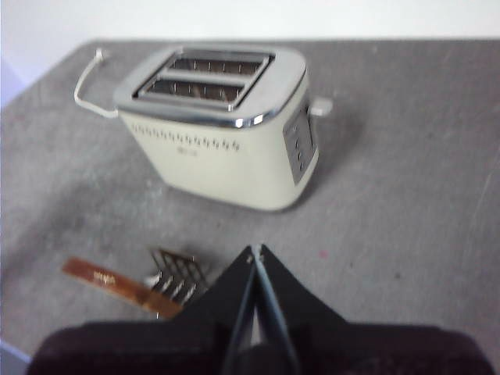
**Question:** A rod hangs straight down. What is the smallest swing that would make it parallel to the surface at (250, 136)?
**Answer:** 2 deg

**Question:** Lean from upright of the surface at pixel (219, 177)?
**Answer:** 1 deg

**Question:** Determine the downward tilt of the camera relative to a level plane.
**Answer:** 48 deg

